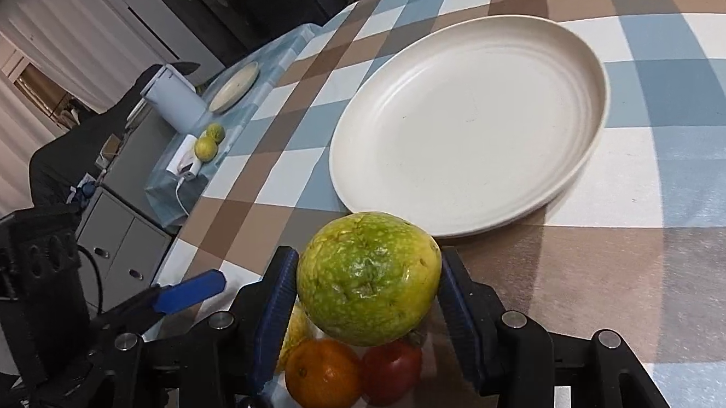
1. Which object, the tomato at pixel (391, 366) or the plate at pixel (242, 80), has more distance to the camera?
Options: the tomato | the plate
the plate
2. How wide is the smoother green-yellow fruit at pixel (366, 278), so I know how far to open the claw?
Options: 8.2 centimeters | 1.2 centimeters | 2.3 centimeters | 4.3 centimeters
4.3 centimeters
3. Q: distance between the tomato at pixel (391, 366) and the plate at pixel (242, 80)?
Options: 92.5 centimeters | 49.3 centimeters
92.5 centimeters
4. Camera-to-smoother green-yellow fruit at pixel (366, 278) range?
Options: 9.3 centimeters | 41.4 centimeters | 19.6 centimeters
9.3 centimeters
